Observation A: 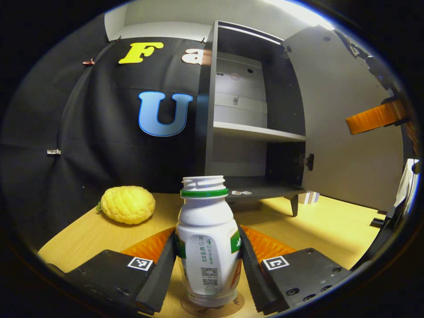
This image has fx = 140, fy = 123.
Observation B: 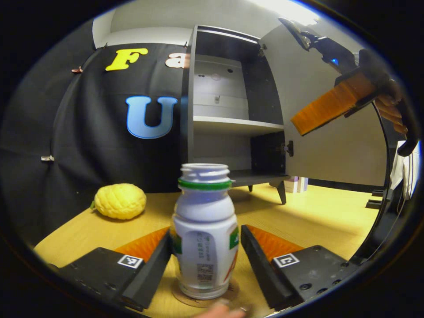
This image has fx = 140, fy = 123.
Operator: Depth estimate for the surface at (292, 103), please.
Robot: approx. 16.2 in
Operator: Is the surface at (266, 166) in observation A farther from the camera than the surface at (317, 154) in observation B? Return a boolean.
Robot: true
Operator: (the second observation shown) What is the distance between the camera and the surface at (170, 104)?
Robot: approx. 30.7 in
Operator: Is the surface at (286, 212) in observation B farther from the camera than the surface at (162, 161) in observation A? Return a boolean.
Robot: false
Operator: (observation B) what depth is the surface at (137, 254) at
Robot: approx. 2.8 in
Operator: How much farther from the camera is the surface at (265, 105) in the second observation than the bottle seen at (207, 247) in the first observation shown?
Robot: 19.3 in
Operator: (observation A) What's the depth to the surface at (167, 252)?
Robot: approx. 3.1 in
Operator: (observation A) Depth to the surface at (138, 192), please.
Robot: approx. 15.5 in
